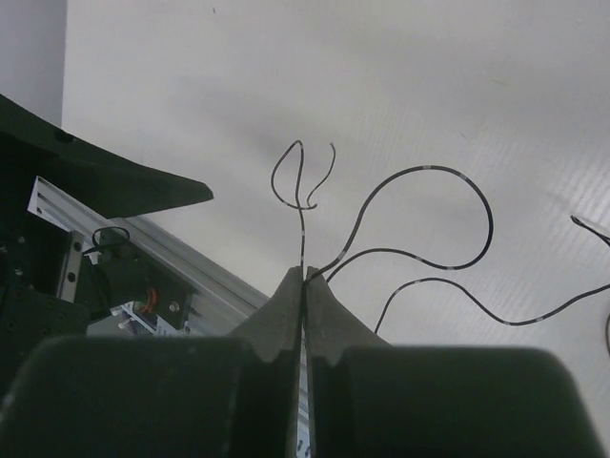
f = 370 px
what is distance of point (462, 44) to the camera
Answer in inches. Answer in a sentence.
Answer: Looking through the camera, point (462, 44) is about 11.5 in away.
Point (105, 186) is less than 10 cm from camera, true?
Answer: no
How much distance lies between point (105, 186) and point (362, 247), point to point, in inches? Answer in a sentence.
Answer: The direct distance between point (105, 186) and point (362, 247) works out to 8.7 in.
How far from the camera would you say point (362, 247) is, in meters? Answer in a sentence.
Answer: The estimated depth of point (362, 247) from the camera is 0.353 m.
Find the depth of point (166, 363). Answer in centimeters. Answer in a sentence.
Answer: The camera is separated from point (166, 363) by 3.3 cm.
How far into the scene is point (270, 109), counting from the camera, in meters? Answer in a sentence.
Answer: Point (270, 109) is at a depth of 0.382 m.
